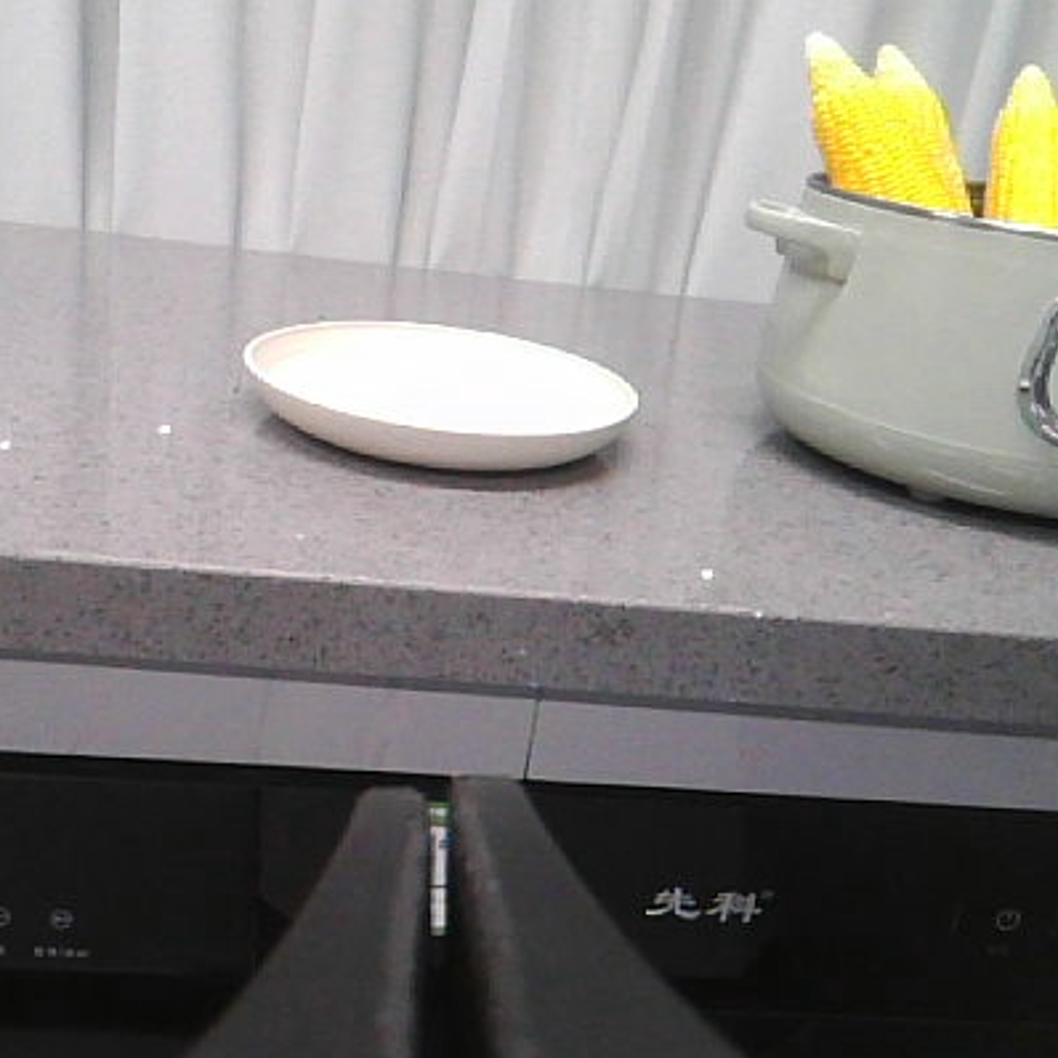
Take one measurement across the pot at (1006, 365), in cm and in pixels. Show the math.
Real size ~ 12.4 cm
Edge pixels: (984, 503), (1030, 227)
Apparent size = sqrt((1030 - 984)**2 + (503 - 227)**2) = 280 px
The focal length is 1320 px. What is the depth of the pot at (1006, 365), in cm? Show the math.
Distance from the camera = focal length * real size / apparent size = 1320 * 12.4 / 280 = 58.5 cm
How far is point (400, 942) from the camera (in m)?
0.089
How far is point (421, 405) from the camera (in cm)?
68.6
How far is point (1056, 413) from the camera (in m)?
0.580
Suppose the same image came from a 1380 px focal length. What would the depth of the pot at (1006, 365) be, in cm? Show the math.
Distance from the camera = focal length * real size / apparent size = 1380 * 12.4 / 280 = 61.1 cm
